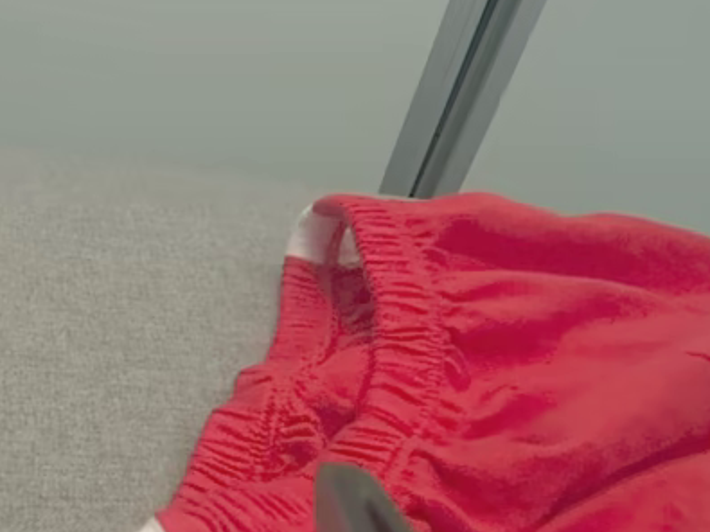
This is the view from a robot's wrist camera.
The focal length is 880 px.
Any idea how far the garment seen at (622, 516) is from the spot at pixel (399, 390)?
[A] 0.053 metres
[B] 0.031 metres
-> A
how far is the spot at pixel (205, 471) from the spot at pixel (329, 88) in real life
[A] 0.349 metres
[B] 0.507 metres
-> B
The garment seen at (622, 516) is how far from the camera?
[A] 0.408 metres
[B] 0.197 metres
-> B
If I drew a straight line from the spot at pixel (678, 272) to the spot at pixel (265, 252), how long would it be?
[A] 0.134 metres
[B] 0.215 metres
-> A
I need the actual distance from the spot at pixel (220, 292) to the spot at pixel (162, 446), not the on-screen one.
[A] 0.112 metres
[B] 0.079 metres
-> B
